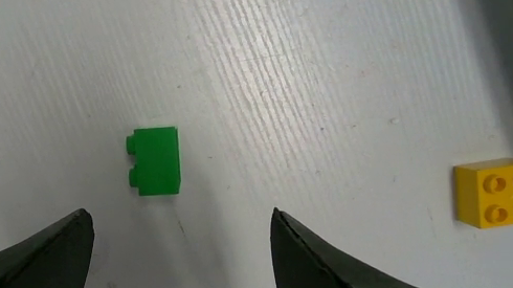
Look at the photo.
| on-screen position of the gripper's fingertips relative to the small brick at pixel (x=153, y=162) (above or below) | below |
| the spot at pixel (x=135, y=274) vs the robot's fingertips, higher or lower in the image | lower |
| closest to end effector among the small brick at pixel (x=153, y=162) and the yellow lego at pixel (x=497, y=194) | small brick |
